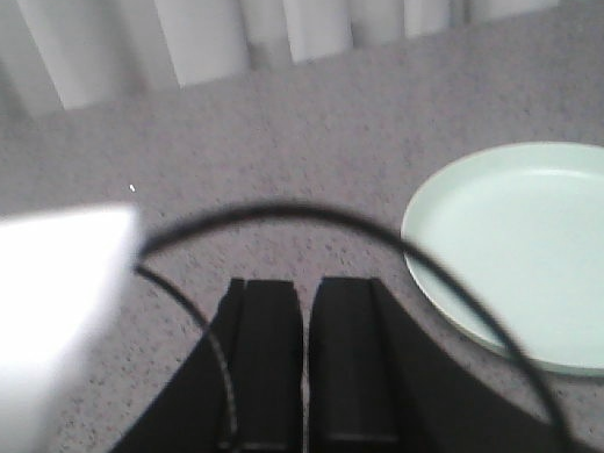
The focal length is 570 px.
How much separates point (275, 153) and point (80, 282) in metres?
0.393

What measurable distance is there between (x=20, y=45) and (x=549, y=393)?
634mm

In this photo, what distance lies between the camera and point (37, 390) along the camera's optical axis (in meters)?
0.095

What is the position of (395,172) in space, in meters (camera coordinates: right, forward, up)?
(0.074, 0.449, 0.043)

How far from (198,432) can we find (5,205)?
510 mm

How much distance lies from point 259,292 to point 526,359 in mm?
221

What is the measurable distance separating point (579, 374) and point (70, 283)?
9.98 inches

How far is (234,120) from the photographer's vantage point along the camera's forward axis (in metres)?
0.559

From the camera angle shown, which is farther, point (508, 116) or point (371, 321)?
point (508, 116)

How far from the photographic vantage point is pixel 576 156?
39.9 centimetres

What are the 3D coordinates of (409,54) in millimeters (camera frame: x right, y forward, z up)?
(115, 600, 185)

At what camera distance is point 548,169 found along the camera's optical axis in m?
0.407

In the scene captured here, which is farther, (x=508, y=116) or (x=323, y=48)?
(x=323, y=48)

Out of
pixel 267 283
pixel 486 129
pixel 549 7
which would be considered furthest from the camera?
pixel 549 7

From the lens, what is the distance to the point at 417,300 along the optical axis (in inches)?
13.60

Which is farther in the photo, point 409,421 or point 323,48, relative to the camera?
point 323,48

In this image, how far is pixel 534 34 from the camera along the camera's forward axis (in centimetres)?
58.3

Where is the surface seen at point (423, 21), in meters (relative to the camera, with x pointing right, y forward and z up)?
(0.135, 0.620, 0.228)

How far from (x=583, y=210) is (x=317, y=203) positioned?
0.604 ft

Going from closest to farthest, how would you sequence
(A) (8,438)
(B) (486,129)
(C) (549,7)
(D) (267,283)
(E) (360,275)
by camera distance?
(A) (8,438), (D) (267,283), (E) (360,275), (B) (486,129), (C) (549,7)

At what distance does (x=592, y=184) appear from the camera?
0.390 meters

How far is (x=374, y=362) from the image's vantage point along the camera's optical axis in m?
0.093

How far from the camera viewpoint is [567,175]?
0.401m
